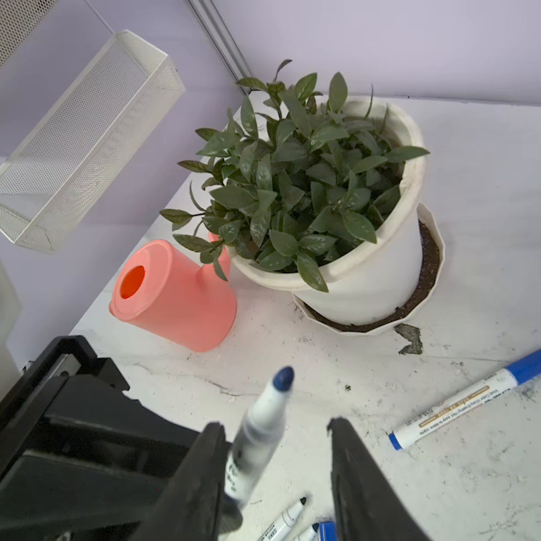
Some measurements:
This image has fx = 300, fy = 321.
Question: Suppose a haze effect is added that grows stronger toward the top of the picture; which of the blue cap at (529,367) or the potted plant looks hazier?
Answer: the potted plant

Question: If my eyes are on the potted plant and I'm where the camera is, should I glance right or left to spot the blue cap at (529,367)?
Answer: right

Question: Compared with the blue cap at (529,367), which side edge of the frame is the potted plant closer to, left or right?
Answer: left

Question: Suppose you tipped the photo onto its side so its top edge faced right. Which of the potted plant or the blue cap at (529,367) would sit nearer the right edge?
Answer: the potted plant

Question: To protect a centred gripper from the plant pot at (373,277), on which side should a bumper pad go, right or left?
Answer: right

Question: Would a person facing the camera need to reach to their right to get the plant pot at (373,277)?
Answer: no

